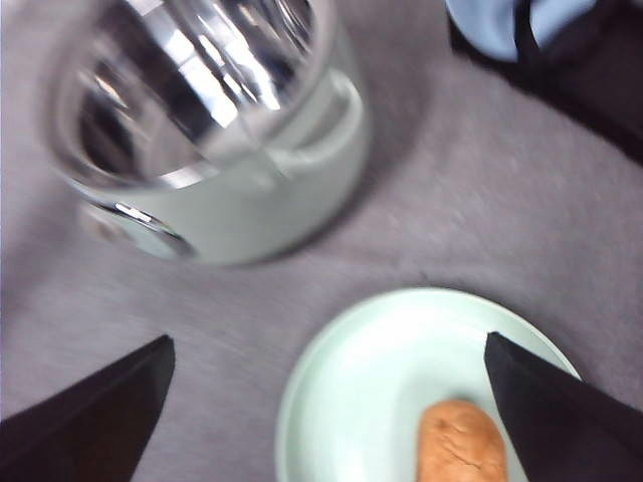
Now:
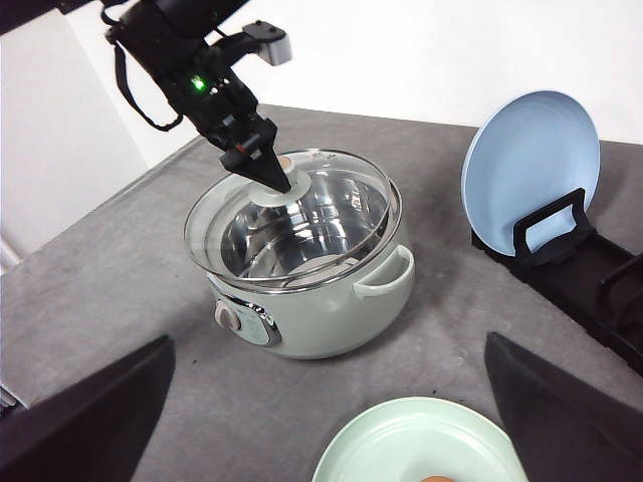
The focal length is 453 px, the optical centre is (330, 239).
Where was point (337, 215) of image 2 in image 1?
[247, 43]
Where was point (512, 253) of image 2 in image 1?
[513, 56]
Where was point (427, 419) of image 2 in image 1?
[420, 317]
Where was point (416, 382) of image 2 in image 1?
[398, 267]
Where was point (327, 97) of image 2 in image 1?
out of view
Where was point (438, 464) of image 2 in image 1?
[442, 374]
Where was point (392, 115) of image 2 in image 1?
out of view
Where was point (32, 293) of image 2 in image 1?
out of view
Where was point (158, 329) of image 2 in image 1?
[50, 252]
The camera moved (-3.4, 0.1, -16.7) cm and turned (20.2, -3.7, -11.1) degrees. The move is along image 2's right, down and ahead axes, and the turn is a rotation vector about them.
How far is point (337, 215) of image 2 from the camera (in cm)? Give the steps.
Same point in image 1: (247, 43)
Lens distortion: small
Without the rotation = (247, 43) rotated by (-20.2, 3.7, 11.1) degrees = (304, 205)
Parallax in x = 304 - 337 = -33 px
Pixels from centre = 304 - 330 = -26 px
Depth = (focal length · move right - pixels from centre · move ahead) / parallax = (453 · (-3.4) - (-26) · (-16.7)) / (-33) = (-1540.2 - 434.2) / (-33) = -1974.4 / (-33) = 59.8 cm
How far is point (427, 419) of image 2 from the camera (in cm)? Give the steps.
Same point in image 1: (420, 317)
Lens distortion: small
Without the rotation = (420, 317) rotated by (-20.2, 3.7, 11.1) degrees = (430, 525)
Parallax in y = 525 - 419 = 106 px
Pixels from centre = 525 - 239 = 286 px
Depth = (focal length · move down - pixels from centre · move ahead) / parallax = (453 · 0.1 - 286 · (-16.7)) / 106 = (45.3 - (-4776.2)) / 106 = 4821.5 / 106 = 45.5 cm
